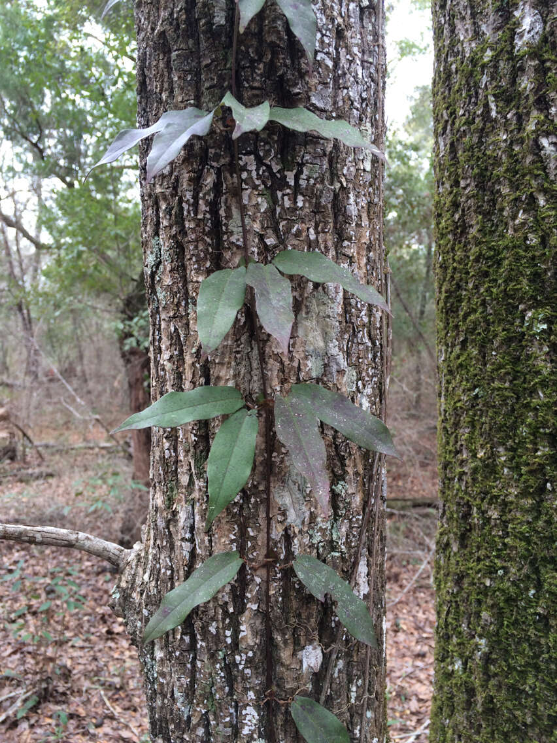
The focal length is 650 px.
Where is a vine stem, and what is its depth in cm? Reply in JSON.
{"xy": [268, 411], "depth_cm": 60.5}
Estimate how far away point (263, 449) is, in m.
0.606
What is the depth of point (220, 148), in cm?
60.1
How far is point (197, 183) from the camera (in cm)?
61.0
